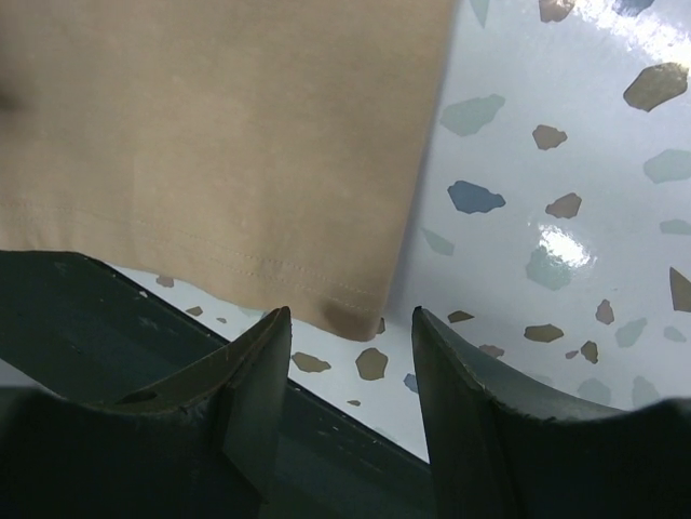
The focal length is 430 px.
From the end effector fingertips to the tan cloth at (227,146) it is 8.4 centimetres.
